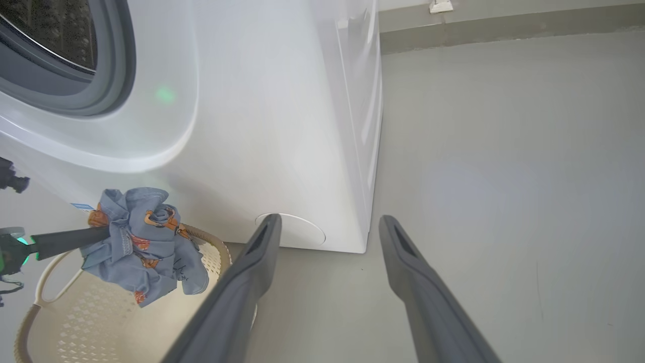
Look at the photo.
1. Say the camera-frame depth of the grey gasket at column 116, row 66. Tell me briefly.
8.4 in from the camera.
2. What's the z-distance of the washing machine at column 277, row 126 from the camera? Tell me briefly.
Around 8.2 in.
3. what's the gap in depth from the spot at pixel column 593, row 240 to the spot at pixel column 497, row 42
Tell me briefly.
Roughly 16.2 in.
